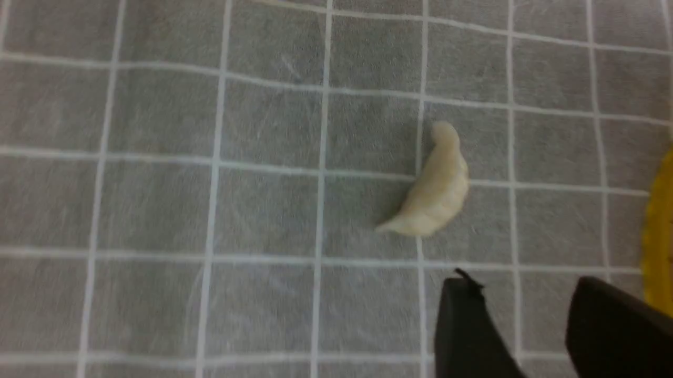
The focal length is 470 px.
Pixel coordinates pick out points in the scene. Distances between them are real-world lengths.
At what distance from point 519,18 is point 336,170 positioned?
133 mm

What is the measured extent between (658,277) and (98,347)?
26.0cm

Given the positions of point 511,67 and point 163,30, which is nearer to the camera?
point 163,30

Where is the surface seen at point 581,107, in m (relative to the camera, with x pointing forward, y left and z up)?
(0.255, -0.130, 0.047)

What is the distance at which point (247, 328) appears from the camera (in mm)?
206

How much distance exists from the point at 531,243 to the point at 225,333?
0.152 metres

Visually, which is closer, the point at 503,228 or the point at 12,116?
the point at 12,116

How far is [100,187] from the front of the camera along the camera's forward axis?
0.205 metres

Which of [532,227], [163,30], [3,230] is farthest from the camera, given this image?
[532,227]

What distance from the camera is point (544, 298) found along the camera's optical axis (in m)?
0.233

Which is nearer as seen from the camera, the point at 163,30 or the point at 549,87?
the point at 163,30

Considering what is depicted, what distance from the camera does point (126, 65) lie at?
215 millimetres

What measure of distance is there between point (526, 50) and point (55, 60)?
0.231 m

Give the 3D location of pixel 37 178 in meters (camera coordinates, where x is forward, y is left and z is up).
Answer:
(0.202, 0.128, 0.007)

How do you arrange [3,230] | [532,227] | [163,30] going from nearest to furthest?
[3,230] < [163,30] < [532,227]

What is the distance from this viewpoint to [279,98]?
22.7 centimetres

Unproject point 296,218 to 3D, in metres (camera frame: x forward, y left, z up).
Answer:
(0.219, 0.020, -0.011)

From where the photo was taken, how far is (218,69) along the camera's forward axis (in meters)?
0.220

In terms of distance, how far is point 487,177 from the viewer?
239mm

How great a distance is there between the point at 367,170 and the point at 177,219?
0.291 feet

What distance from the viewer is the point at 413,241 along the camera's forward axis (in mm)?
226

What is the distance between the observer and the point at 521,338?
228 mm

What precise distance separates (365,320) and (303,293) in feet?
0.101
